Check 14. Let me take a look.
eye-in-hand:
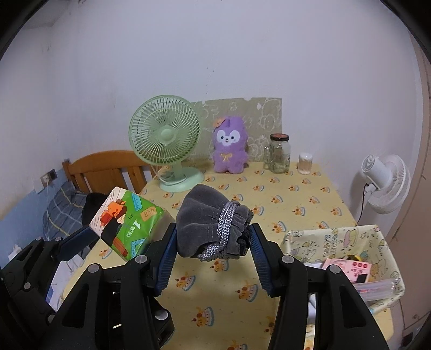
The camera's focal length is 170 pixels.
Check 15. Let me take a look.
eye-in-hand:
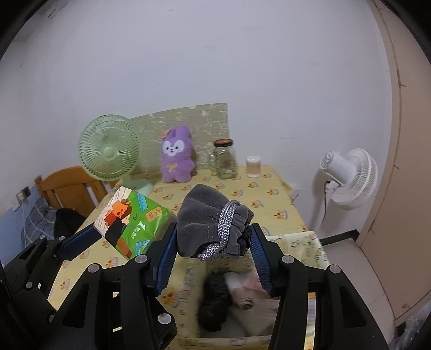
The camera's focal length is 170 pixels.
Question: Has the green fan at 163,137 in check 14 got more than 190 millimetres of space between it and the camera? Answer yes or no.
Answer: Yes

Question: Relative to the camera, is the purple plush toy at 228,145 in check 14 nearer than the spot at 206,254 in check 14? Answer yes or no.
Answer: No

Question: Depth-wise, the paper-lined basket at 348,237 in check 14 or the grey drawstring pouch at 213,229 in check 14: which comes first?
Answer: The grey drawstring pouch

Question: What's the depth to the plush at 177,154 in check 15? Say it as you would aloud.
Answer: Six hundred six millimetres

